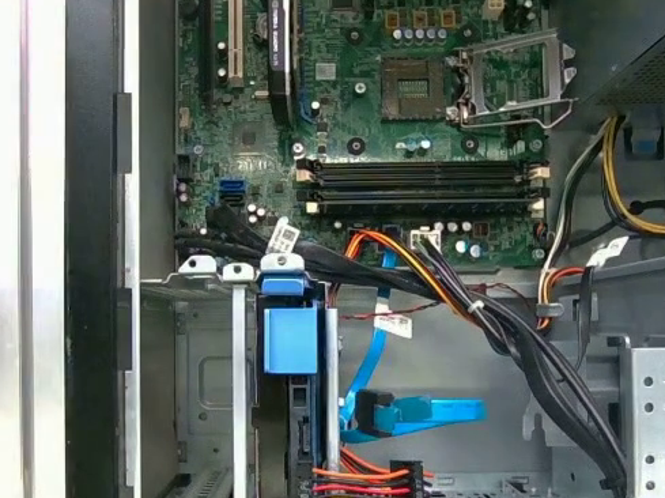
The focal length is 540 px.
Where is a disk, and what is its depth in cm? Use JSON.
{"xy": [291, 340], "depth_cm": 21.7}
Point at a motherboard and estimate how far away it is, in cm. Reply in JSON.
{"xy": [403, 106], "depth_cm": 35.7}
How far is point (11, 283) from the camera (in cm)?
38.4
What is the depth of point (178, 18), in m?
0.365
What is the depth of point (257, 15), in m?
0.358
